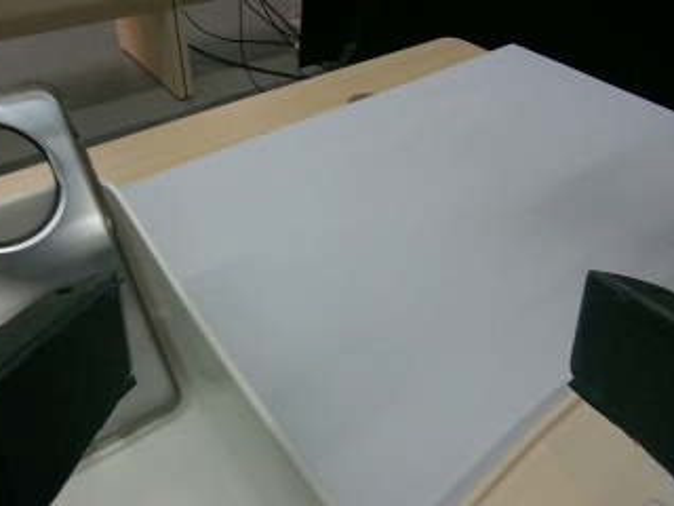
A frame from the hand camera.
Question: camera to the surface at x=658, y=142 distance pls
Answer: It's 0.476 m away.

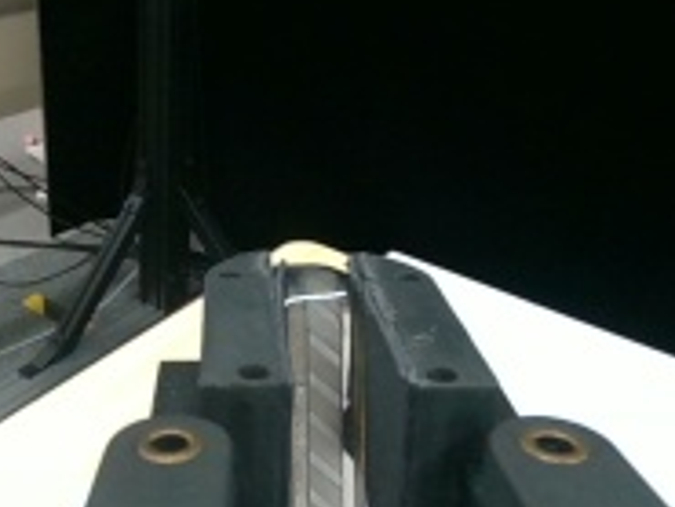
Question: camera to the surface at x=264, y=483 distance pls
Answer: It's 0.078 m away.

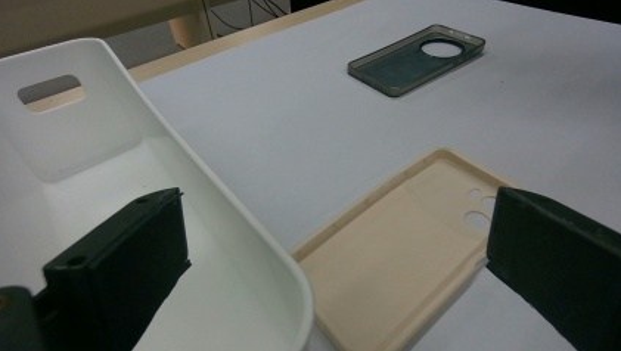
Question: camera to the surface at x=373, y=331 distance pls
Answer: It's 0.175 m away.

